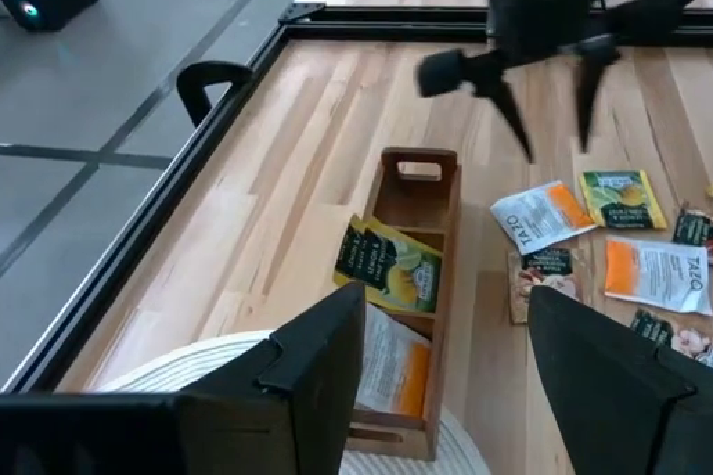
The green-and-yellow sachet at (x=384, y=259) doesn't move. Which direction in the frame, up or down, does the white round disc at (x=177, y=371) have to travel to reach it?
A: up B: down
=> A
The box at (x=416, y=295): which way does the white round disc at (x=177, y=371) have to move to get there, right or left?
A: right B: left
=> A
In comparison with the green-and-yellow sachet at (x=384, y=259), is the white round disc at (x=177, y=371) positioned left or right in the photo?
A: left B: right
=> A
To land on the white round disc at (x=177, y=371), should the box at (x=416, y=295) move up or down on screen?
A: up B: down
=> B
